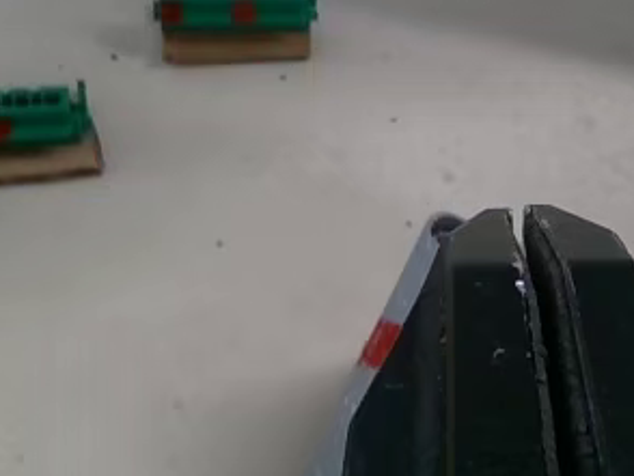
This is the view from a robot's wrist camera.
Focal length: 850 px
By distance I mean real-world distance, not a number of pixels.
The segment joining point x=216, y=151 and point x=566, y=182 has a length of 10.3 cm.
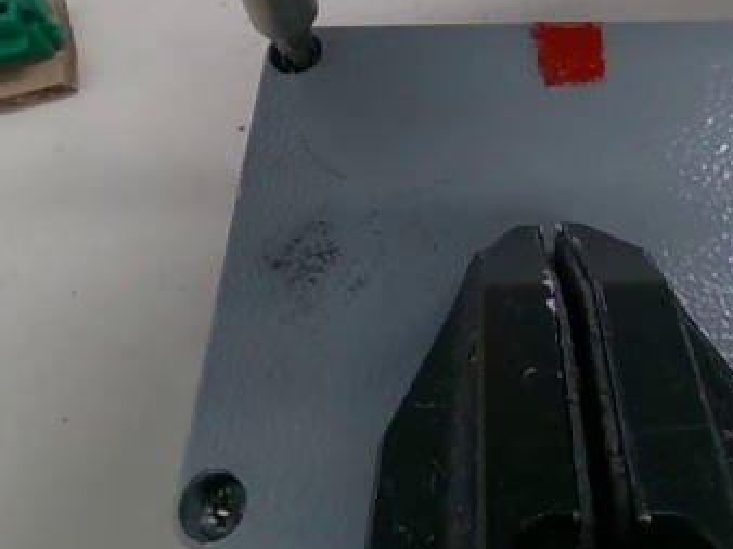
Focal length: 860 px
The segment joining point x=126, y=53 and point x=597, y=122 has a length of 13.1 cm.
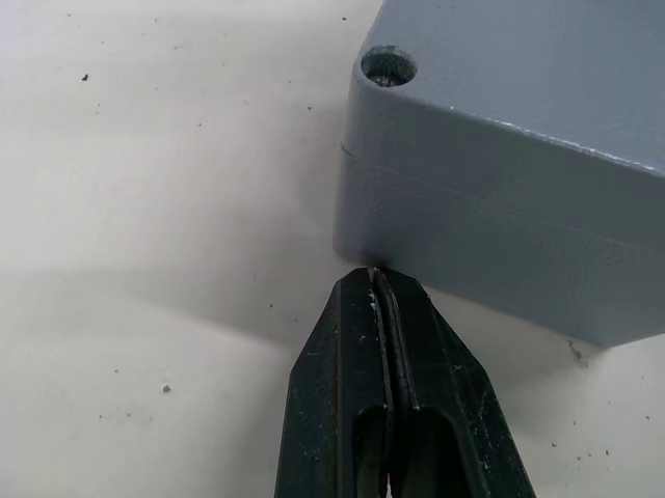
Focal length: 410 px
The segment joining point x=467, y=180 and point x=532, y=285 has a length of 3.3 cm.
